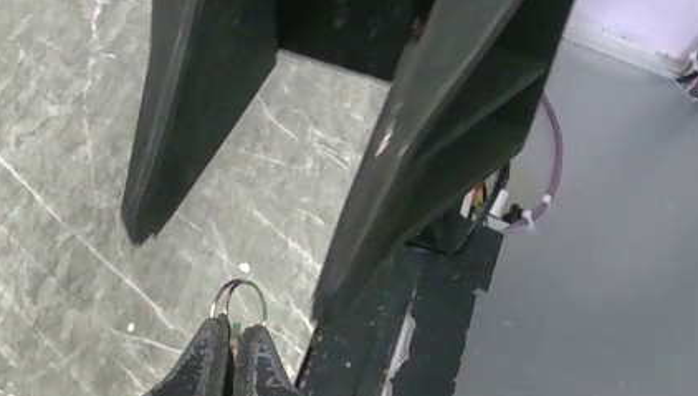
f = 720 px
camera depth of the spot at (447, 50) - 6 inches
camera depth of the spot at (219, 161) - 25 inches
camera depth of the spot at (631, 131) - 31 inches
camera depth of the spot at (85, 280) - 22 inches
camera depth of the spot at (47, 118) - 25 inches
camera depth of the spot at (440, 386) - 22 inches
